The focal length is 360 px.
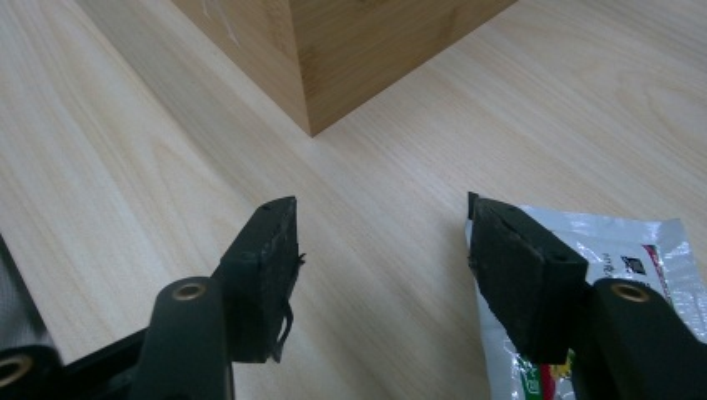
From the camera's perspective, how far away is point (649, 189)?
0.486 feet

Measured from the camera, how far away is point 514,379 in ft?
0.375

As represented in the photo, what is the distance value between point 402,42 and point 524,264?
4.53 inches

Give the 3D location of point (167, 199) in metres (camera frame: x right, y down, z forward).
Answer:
(-0.074, 0.000, 0.145)

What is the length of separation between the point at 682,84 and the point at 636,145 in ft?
0.169

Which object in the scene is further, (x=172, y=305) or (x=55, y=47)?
(x=55, y=47)

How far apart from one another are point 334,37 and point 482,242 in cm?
8.4

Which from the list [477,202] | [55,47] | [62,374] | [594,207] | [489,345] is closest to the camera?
[62,374]

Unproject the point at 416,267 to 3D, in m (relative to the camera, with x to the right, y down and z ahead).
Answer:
(0.023, 0.025, 0.132)

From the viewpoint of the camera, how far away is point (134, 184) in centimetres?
14.8

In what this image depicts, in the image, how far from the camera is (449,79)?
17.6 centimetres

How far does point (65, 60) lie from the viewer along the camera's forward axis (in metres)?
0.181

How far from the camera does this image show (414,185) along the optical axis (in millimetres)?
148

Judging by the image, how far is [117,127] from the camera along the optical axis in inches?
6.37

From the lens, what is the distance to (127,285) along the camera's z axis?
12.8 cm

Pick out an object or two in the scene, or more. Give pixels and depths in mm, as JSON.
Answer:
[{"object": "white sachet", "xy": [634, 250], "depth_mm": 136}]

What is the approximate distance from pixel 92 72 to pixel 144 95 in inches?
1.33

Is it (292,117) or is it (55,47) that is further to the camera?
(55,47)
